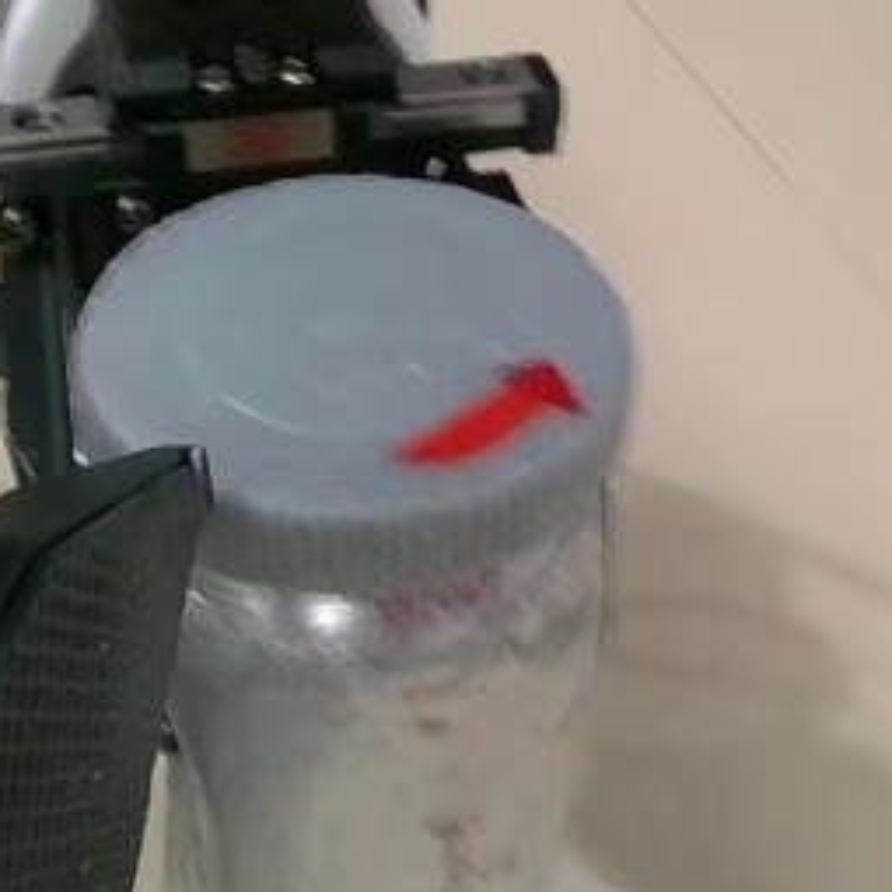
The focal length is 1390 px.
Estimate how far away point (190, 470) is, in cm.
9.6
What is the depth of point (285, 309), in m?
0.125
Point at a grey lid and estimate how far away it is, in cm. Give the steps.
Position in the image: (355, 337)
Edges: (75, 384), (627, 384)
Size in pixels = 627 − 75 = 552 px
Actual size ≈ 4.8 cm
Distance = focal length × actual size ÷ size in pixels = 1390 × 4.8 ÷ 552 = 12.1 cm
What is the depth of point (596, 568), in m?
0.131
